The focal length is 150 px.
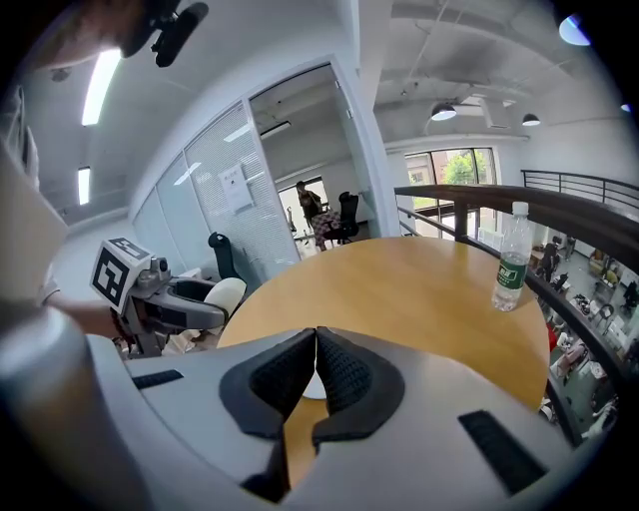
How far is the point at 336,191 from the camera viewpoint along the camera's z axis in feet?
13.323

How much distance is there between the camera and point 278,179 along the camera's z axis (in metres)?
3.965

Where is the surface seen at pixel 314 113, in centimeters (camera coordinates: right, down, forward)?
(-12.7, -333.3, 285.1)

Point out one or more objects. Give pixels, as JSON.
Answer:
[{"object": "water bottle", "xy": [513, 256]}]

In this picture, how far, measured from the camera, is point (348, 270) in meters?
0.609

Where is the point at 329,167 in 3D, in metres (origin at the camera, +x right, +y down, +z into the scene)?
(0.293, -2.342, 3.823)

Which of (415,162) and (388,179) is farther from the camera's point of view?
(415,162)

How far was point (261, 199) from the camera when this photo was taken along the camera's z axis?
1442 millimetres

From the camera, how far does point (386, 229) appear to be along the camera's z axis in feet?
4.239

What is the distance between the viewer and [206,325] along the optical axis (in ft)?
0.475

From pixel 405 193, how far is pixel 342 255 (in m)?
0.938

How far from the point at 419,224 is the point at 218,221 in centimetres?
422.8

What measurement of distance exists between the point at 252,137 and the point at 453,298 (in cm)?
186.3

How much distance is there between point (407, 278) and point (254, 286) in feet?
6.178

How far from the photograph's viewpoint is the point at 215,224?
5.469ft

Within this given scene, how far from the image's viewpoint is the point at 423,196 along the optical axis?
0.863 metres

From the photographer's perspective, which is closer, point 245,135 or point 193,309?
point 193,309

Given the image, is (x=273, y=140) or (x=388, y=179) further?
(x=273, y=140)
